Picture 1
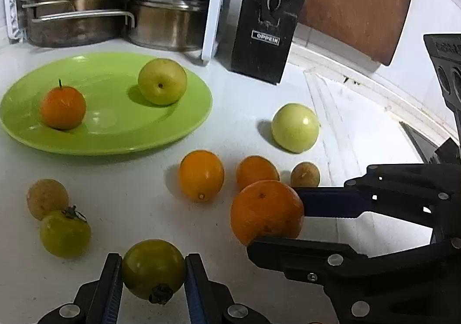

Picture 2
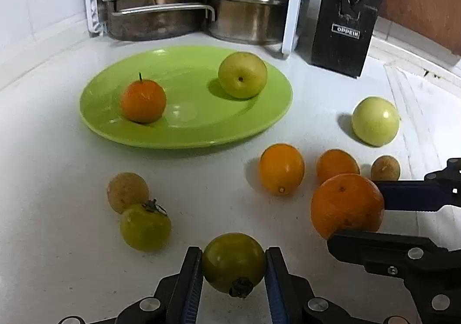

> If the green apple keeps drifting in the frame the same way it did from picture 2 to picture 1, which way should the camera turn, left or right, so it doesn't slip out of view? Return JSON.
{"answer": "left"}
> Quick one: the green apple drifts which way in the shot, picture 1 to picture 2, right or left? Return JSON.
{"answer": "right"}
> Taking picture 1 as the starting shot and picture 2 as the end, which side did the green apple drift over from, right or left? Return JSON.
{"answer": "left"}
